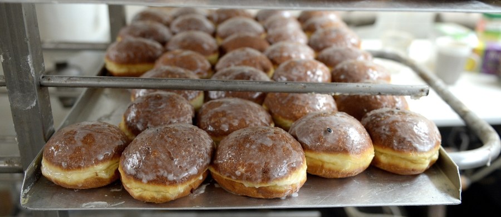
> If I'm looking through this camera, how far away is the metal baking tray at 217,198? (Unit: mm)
594 millimeters
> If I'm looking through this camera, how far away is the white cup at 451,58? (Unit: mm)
1201 millimeters
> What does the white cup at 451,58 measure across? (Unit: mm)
82 millimeters
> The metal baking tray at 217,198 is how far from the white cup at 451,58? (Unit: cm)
76.8 centimeters
